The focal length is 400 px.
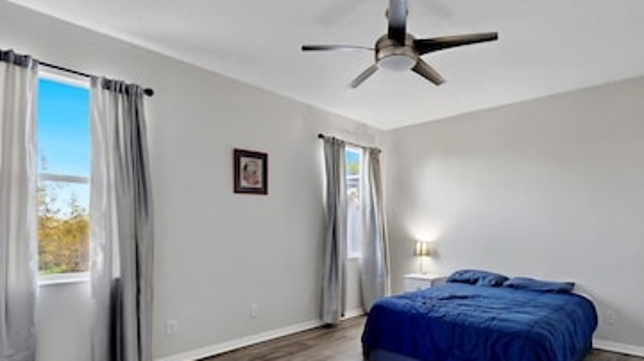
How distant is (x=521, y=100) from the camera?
4536 millimetres

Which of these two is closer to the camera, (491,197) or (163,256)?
(163,256)

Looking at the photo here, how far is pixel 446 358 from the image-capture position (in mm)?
2779

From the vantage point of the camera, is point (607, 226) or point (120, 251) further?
point (607, 226)

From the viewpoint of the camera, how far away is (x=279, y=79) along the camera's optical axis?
4092 mm

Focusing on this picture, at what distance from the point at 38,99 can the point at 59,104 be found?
0.58ft

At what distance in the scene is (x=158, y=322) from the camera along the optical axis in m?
3.31

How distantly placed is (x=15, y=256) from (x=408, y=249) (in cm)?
430

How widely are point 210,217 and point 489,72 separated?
9.58 feet

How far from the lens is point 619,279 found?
366 cm

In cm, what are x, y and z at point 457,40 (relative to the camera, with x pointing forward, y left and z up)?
(235, -78, 79)

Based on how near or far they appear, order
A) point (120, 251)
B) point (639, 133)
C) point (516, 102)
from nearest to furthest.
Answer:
point (120, 251) < point (639, 133) < point (516, 102)

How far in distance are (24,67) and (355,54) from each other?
2322 millimetres

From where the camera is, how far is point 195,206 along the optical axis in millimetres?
3683

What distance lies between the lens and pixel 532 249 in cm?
427

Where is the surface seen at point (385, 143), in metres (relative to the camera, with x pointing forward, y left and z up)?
(5.90, -0.95, 0.50)

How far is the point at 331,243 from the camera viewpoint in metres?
4.70

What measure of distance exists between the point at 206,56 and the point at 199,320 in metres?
2.34

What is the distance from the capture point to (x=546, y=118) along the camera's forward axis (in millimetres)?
4342

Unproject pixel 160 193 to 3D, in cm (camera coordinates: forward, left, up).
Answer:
(346, 136, -14)

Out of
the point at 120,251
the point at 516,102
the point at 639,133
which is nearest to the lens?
the point at 120,251

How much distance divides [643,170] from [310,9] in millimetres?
3420

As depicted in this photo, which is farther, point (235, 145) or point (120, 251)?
point (235, 145)
